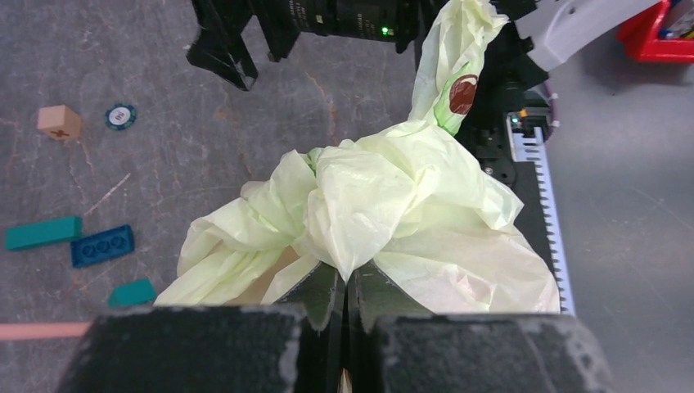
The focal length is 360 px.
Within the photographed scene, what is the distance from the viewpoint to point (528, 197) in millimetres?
432

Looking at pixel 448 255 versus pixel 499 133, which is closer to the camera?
pixel 448 255

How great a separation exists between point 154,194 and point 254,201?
13.59 inches

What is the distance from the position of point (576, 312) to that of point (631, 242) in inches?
4.53

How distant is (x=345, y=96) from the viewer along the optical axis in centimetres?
48.1

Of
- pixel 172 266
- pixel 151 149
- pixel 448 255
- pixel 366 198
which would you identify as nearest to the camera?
pixel 366 198

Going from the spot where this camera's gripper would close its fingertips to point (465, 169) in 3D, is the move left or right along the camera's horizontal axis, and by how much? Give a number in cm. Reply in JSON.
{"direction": "right", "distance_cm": 5.1}

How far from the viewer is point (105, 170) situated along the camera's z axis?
44.1cm

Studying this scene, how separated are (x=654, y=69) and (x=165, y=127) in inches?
27.00

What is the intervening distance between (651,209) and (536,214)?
0.493ft

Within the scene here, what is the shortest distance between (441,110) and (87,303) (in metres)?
0.431

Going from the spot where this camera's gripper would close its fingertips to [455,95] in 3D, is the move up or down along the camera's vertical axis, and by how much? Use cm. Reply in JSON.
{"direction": "up", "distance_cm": 7.3}

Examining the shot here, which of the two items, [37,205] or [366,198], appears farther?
[37,205]

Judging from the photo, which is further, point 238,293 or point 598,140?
point 598,140

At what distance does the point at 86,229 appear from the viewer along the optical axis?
1.368 ft

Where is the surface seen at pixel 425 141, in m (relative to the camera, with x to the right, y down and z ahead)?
(0.031, -0.024, 0.151)

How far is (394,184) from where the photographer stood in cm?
13.1

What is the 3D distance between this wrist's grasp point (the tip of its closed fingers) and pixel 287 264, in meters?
0.027

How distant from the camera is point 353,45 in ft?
1.667

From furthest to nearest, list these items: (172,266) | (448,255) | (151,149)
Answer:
(151,149), (172,266), (448,255)

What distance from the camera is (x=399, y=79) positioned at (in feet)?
1.611

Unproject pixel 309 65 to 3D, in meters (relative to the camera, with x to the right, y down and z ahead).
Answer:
(-0.061, -0.186, 0.496)

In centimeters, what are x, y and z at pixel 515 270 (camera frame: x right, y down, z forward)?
(6.7, 3.0, 14.7)

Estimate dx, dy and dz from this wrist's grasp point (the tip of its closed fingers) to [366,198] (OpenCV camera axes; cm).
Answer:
(0.7, -1.8, -2.7)

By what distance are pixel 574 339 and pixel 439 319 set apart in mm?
12

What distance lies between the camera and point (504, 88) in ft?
1.139

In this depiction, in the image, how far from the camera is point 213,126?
0.463m
